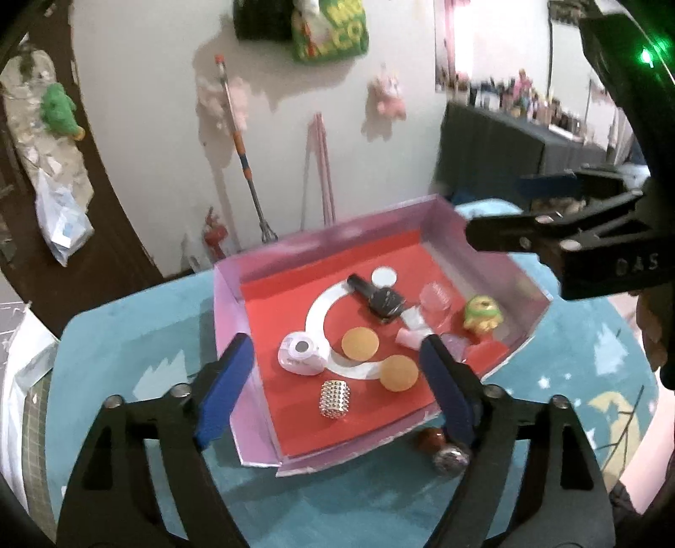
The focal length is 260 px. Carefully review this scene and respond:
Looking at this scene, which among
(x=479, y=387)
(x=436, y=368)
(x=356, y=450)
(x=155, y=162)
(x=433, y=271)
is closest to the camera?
(x=479, y=387)

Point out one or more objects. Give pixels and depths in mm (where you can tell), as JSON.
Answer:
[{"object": "green toy", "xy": [483, 314], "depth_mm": 241}, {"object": "white round case", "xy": [302, 353], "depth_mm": 243}, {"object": "clear glass", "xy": [436, 296]}, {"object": "black nail polish bottle", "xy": [379, 296], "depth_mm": 291}, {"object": "pink polish bottle", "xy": [411, 337], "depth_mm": 256}, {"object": "studded silver cylinder", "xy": [334, 398], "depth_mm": 206}]

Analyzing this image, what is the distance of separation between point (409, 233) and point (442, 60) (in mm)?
1353

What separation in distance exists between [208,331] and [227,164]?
101.2 cm

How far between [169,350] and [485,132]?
4.736 feet

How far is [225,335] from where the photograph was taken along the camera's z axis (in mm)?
227

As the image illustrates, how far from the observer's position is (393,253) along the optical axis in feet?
1.17

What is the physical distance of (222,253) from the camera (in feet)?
4.02

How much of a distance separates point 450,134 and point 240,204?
1.23 metres

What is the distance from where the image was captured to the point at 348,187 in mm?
1384

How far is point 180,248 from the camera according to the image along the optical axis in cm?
124.9

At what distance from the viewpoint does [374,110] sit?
1119 millimetres

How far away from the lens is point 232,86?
0.79 meters

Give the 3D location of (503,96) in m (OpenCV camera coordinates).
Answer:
(1.020, -1.046, 1.067)

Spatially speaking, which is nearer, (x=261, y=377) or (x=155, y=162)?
(x=261, y=377)

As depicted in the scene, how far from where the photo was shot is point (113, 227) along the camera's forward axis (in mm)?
856

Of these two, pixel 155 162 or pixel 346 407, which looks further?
pixel 155 162

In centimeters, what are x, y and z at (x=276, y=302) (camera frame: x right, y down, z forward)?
(-7.4, 4.1, 31.8)
